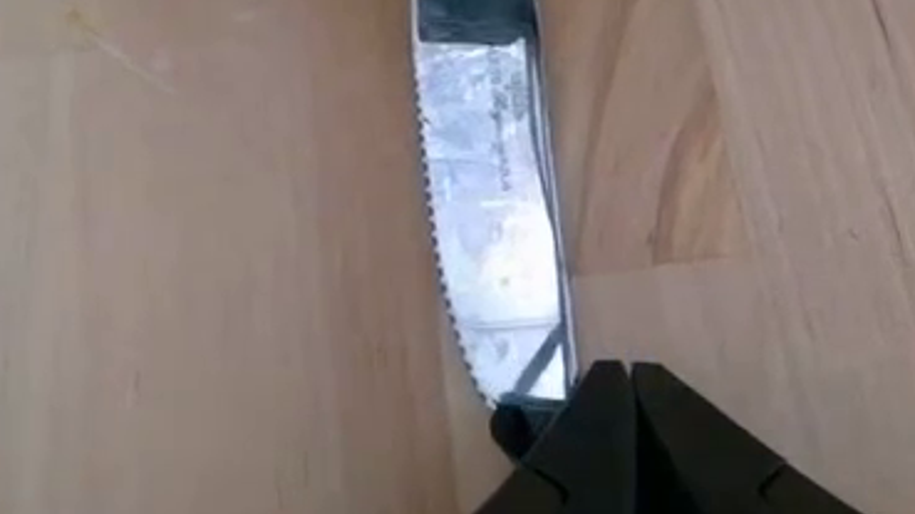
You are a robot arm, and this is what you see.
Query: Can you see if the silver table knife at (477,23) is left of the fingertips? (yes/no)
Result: Yes
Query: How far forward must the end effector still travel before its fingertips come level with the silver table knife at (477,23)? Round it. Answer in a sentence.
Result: Ignoring sideways offset, the silver table knife at (477,23) is ahead of the fingertips along the tool axis by 4 cm.
